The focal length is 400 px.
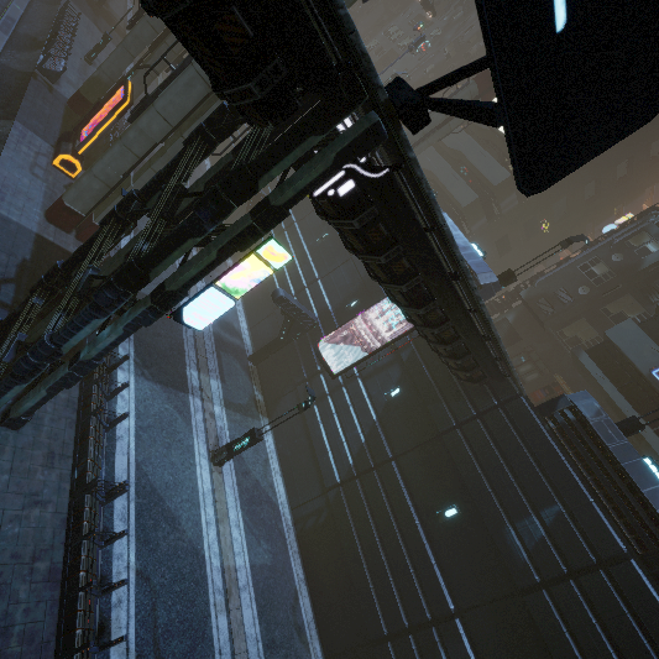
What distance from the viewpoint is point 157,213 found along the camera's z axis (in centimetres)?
874

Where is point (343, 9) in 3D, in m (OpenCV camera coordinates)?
(0.15, -3.66, 4.71)

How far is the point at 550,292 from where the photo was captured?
28193mm

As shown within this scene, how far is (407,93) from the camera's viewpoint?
5424mm

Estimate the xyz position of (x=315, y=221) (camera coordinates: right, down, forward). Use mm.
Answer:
(-956, -7309, 27461)

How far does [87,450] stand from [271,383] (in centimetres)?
1254

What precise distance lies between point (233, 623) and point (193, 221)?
1312 centimetres

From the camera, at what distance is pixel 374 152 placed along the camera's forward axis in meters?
11.0

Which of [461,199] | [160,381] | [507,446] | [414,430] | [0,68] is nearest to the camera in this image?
[507,446]

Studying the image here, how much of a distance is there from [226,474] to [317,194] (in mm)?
13131

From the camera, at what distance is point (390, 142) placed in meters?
8.43

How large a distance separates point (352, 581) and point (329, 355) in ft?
35.2

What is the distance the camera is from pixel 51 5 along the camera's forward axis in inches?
1174

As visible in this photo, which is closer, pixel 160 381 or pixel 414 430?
pixel 160 381

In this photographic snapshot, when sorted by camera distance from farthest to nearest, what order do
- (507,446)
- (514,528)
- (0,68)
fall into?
(0,68) > (507,446) > (514,528)

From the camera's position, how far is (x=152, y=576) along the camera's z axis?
37.8ft

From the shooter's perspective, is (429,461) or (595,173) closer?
(429,461)

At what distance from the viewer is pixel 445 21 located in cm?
5315

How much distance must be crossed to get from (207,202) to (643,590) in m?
16.1

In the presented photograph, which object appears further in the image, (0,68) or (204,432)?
(0,68)

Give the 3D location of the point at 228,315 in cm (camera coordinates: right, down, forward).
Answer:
(-644, -81, 2497)

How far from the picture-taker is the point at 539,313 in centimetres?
2797

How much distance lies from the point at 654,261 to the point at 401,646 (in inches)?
1046
